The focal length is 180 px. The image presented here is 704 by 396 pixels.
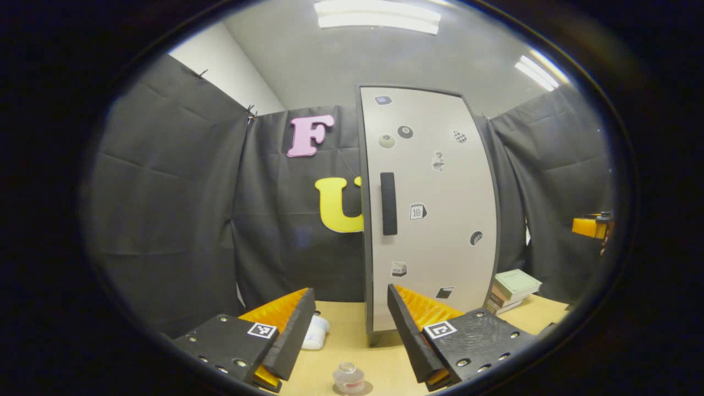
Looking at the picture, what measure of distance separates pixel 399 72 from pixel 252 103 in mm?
1978

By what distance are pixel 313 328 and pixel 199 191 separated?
2.890 ft

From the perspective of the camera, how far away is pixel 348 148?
102.4cm

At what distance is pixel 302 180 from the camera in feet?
3.164

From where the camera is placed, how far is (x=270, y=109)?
209.4 cm

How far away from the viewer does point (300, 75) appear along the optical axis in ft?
5.981

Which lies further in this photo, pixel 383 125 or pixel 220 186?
pixel 220 186

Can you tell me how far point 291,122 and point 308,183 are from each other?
1.842 feet

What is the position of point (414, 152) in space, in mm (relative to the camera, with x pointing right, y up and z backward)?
(169, 142, -422)

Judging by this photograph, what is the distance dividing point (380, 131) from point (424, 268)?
42.3 centimetres

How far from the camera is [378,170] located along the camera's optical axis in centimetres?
42.3

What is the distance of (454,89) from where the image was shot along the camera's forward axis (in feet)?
5.787

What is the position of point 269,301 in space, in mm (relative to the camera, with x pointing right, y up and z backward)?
(-507, -721, -836)

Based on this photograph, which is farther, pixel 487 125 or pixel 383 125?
pixel 487 125

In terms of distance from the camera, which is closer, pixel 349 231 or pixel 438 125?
pixel 438 125

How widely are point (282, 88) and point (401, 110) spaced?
261.9 cm

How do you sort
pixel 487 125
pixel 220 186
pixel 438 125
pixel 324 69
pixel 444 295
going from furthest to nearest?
pixel 324 69
pixel 487 125
pixel 220 186
pixel 438 125
pixel 444 295

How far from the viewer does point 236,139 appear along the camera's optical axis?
3.190ft

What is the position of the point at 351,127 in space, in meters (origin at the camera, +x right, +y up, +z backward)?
(0.008, 0.547, -1.076)

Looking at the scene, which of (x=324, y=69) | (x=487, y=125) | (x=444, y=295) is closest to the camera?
(x=444, y=295)

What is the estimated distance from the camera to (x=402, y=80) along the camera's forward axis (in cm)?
187.5

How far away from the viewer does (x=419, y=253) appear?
38.0 cm

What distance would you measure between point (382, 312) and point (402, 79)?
9.207ft
